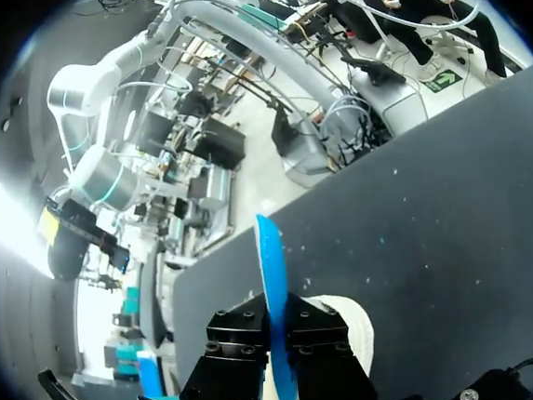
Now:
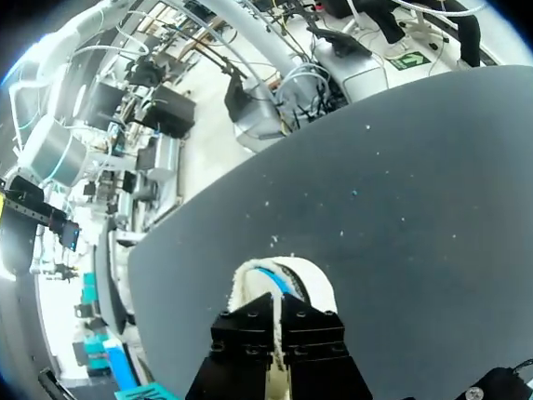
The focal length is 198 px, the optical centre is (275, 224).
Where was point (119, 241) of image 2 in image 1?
[167, 263]
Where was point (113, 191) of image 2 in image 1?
[165, 214]
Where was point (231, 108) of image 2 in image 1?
[278, 143]
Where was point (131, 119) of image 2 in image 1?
[182, 148]
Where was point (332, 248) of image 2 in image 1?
[358, 293]
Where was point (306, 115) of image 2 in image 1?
[351, 149]
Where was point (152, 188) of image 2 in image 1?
[203, 216]
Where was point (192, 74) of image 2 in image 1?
[239, 107]
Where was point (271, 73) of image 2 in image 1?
[313, 107]
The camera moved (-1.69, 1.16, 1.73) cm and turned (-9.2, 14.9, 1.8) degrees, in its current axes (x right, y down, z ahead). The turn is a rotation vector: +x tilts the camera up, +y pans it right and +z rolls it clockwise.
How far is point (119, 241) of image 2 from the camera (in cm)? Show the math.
In image 1: (167, 263)
Lens distortion: too large to triangulate
Depth ≈ 93.8 cm
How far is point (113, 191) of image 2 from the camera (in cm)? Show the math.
In image 1: (165, 214)
Lens distortion: too large to triangulate
Depth ≈ 274.5 cm
